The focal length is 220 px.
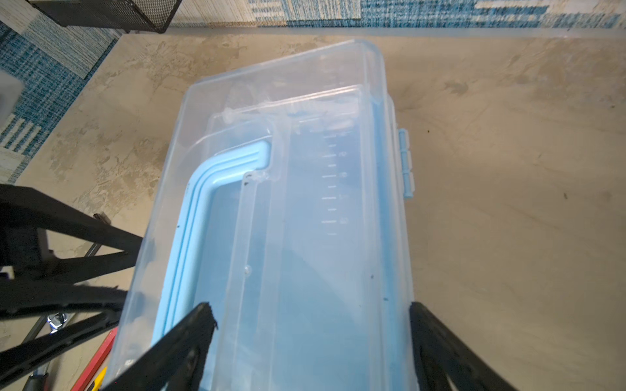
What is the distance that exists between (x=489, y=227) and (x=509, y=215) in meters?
0.019

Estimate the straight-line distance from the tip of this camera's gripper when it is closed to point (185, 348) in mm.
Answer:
46

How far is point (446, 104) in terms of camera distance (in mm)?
234

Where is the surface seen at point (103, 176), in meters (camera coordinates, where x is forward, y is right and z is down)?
(0.369, -0.345, -0.026)

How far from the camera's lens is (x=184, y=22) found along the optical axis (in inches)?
18.81

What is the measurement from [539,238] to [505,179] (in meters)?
0.051

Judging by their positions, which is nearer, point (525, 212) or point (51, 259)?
point (51, 259)

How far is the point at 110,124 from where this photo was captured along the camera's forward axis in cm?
41.7

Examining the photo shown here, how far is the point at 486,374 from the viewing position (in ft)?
0.197

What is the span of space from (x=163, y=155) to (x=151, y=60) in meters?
0.249

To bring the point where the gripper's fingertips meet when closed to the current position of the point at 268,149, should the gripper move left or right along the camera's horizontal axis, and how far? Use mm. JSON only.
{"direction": "left", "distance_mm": 26}

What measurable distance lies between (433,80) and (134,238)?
0.312 m

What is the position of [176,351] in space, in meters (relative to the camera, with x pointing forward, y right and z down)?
(0.071, -0.043, 0.048)

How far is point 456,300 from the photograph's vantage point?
176mm

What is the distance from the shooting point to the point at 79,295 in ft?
0.356

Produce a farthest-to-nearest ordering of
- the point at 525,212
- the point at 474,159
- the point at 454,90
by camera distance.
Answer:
1. the point at 454,90
2. the point at 474,159
3. the point at 525,212

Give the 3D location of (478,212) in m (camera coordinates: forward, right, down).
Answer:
(0.192, 0.147, 0.016)

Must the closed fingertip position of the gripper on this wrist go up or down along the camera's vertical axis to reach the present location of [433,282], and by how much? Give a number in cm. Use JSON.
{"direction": "down", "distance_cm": 2.0}

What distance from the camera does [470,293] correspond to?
17.5cm

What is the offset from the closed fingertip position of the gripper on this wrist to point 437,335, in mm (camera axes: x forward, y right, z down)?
(-20, 44, -5)

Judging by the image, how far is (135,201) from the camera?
12.82 inches

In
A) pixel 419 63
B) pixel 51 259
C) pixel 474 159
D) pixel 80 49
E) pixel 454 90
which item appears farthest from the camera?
pixel 80 49

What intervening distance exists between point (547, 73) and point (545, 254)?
0.167 metres

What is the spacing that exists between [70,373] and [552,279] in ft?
1.615

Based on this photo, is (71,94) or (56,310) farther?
(71,94)

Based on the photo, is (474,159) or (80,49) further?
(80,49)

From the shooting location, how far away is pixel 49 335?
11.1 cm
